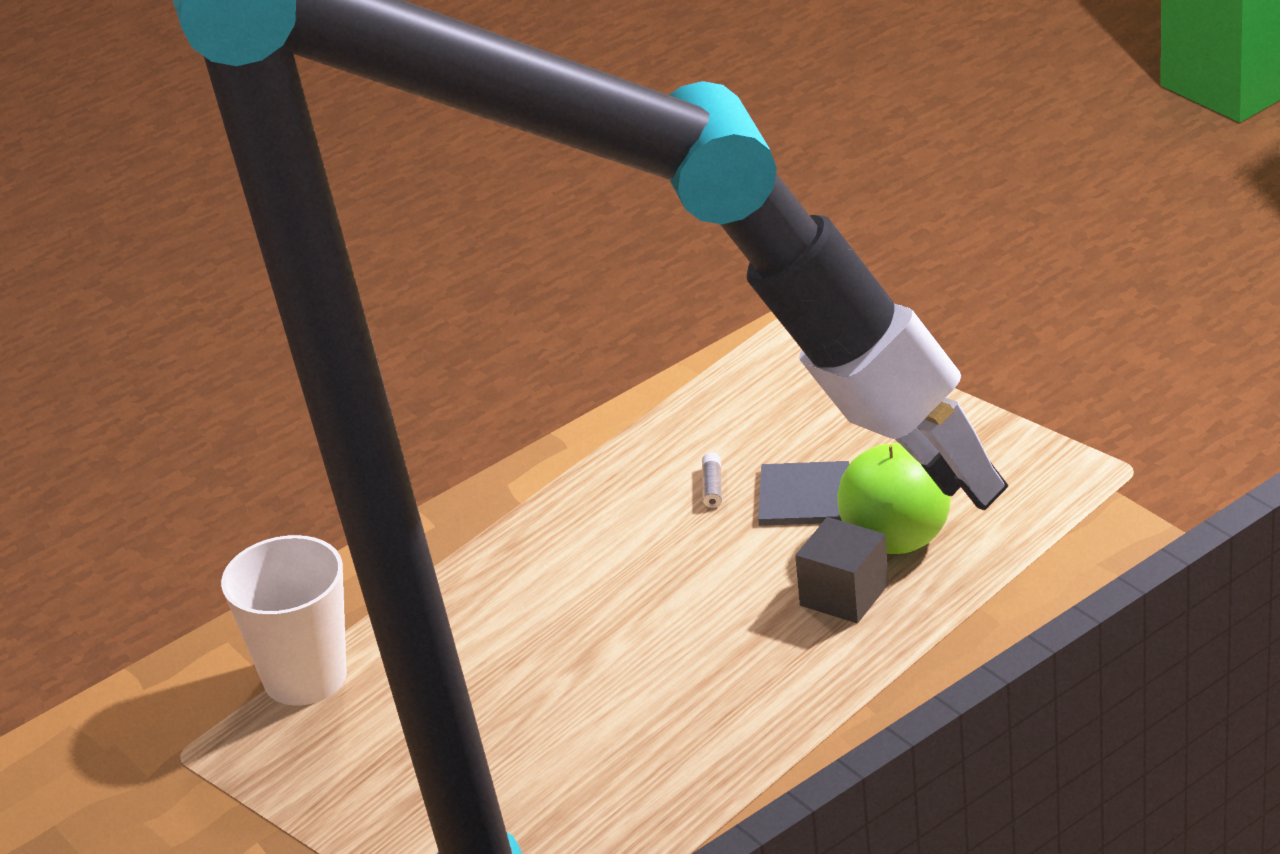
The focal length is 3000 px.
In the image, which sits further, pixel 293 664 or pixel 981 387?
pixel 981 387

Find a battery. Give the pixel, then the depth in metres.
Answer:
(711, 480), 2.230 metres

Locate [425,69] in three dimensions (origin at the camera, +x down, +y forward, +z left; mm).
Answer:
(-175, 1465, 105)

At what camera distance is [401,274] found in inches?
149.76

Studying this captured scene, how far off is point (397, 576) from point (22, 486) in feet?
6.57

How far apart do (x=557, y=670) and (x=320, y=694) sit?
16.6 centimetres

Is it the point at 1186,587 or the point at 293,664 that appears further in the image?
the point at 293,664

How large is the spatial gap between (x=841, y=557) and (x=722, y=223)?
54.4cm

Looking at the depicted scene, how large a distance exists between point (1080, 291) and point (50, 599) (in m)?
1.27

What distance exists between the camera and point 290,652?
6.750 ft

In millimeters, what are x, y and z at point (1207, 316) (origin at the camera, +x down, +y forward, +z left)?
(-131, 3556, -673)

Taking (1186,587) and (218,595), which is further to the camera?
(218,595)

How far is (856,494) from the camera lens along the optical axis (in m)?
2.13

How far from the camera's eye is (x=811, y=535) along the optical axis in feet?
6.94

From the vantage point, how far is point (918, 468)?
6.972 ft

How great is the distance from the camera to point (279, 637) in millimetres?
2046

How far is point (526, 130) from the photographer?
1.53m

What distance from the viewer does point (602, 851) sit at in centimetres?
195.2

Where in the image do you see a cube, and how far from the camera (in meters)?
(842, 569), 2.082 meters
